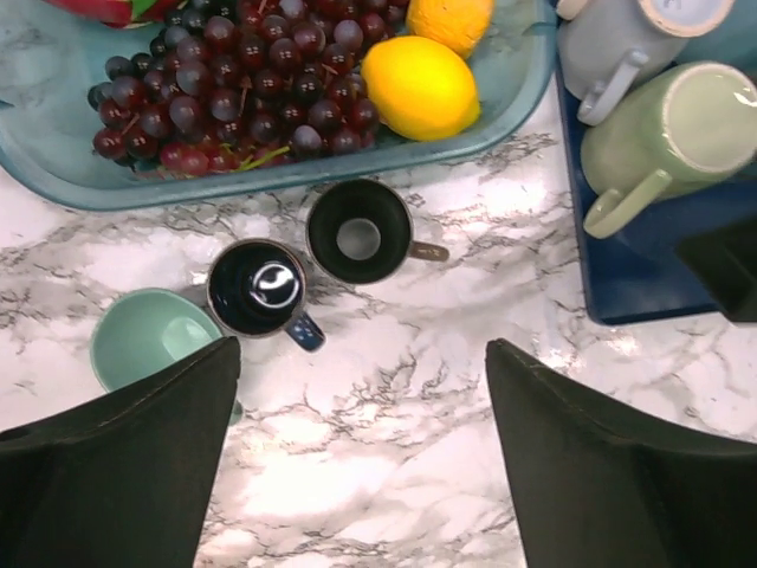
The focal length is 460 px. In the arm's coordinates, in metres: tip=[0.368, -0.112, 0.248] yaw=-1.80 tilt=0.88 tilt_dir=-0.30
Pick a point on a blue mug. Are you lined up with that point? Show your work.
Blue mug: at (256, 278)
Where the gripper would land, going straight down: (352, 313)
Offset right in the image ≈ -0.072 m
Offset up in the image ≈ 0.028 m
Image right, in the arm's axes = (cos(yaw), sin(yaw)) = (cos(-1.80), sin(-1.80)) = (-0.227, -0.974)
Image up, in the arm's axes = (-sin(yaw), cos(yaw)) = (0.974, -0.227)
Move = offset right × image right + offset up × image up = -0.072 × (-0.227, -0.974) + 0.028 × (0.974, -0.227) = (0.044, 0.064) m
New position = tip + move = (0.368, -0.112) + (0.044, 0.064) = (0.412, -0.048) m
Distance to move = √(0.044² + 0.064²) = 0.078 m
Lined up (within 0.02 m)? 0.078 ≥ 0.02, so no
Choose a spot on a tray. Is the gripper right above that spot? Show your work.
Tray: at (636, 281)
Where the gripper would land, going straight down: (352, 313)
Offset right in the image ≈ 0.241 m
Offset up in the image ≈ 0.025 m
Image right, in the arm's axes = (cos(yaw), sin(yaw)) = (cos(-1.80), sin(-1.80)) = (-0.227, -0.974)
Image up, in the arm's axes = (-sin(yaw), cos(yaw)) = (0.974, -0.227)
Move = offset right × image right + offset up × image up = 0.241 × (-0.227, -0.974) + 0.025 × (0.974, -0.227) = (-0.030, -0.240) m
New position = tip + move = (0.368, -0.112) + (-0.030, -0.240) = (0.338, -0.352) m
Distance to move = √((-0.030)² + (-0.240)²) = 0.242 m
Lined up (within 0.02 m)? 0.242 ≥ 0.02, so no
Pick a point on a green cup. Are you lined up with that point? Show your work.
Green cup: at (150, 328)
Where the gripper would land, going straight down: (352, 313)
Offset right in the image ≈ -0.153 m
Offset up in the image ≈ -0.008 m
Image right, in the arm's axes = (cos(yaw), sin(yaw)) = (cos(-1.80), sin(-1.80)) = (-0.227, -0.974)
Image up, in the arm's axes = (-sin(yaw), cos(yaw)) = (0.974, -0.227)
Move = offset right × image right + offset up × image up = -0.153 × (-0.227, -0.974) + (-0.008) × (0.974, -0.227) = (0.027, 0.151) m
New position = tip + move = (0.368, -0.112) + (0.027, 0.151) = (0.395, 0.039) m
Distance to move = √(0.027² + 0.151²) = 0.153 m
Lined up (within 0.02 m)? 0.153 ≥ 0.02, so no
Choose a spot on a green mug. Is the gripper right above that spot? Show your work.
Green mug: at (681, 133)
Where the gripper would land, going straight down: (352, 313)
Offset right in the image ≈ 0.212 m
Offset up in the image ≈ 0.119 m
Image right, in the arm's axes = (cos(yaw), sin(yaw)) = (cos(-1.80), sin(-1.80)) = (-0.227, -0.974)
Image up, in the arm's axes = (-sin(yaw), cos(yaw)) = (0.974, -0.227)
Move = offset right × image right + offset up × image up = 0.212 × (-0.227, -0.974) + 0.119 × (0.974, -0.227) = (0.068, -0.234) m
New position = tip + move = (0.368, -0.112) + (0.068, -0.234) = (0.436, -0.346) m
Distance to move = √(0.068² + (-0.234)²) = 0.244 m
Lined up (within 0.02 m)? 0.244 ≥ 0.02, so no
